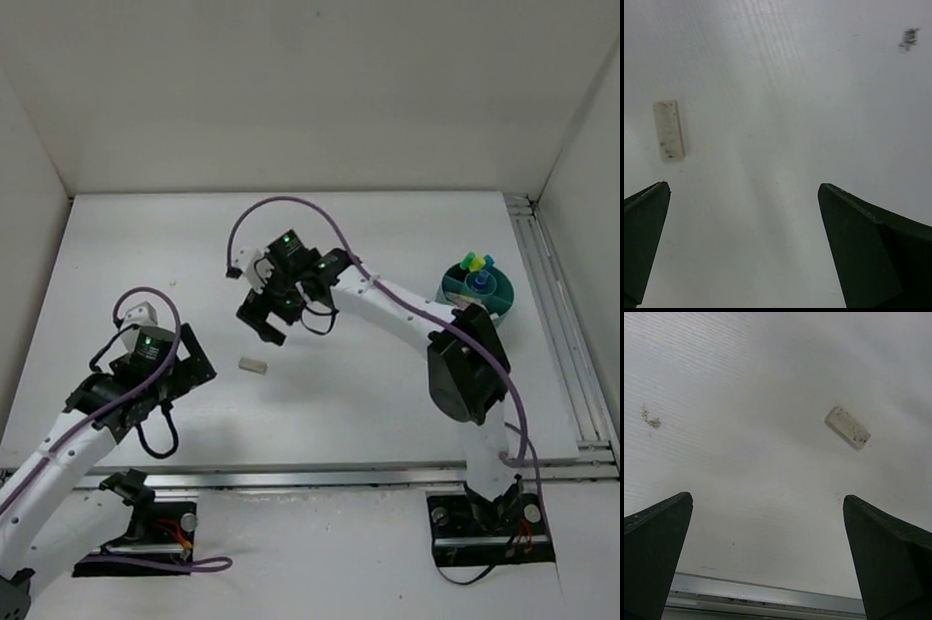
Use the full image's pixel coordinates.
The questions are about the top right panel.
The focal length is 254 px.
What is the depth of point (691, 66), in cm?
22.6
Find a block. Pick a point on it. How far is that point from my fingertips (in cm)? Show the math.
Where the fingertips would meet: at (742, 188), depth ≈ 14.9 cm
Block: at (669, 129), depth ≈ 22.6 cm
Ahead = object depth − fingertip depth = 22.6 − 14.9 = 7.7 cm
Right of the fingertips ≈ -6.5 cm
Down from the fingertips ≈ -4.2 cm
Straight-line distance = √(ahead² + right² + down²) = √(7.7² + (-6.5)² + (-4.2)²) = 10.9 cm
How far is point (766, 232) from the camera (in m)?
0.260
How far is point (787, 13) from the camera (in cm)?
22.0
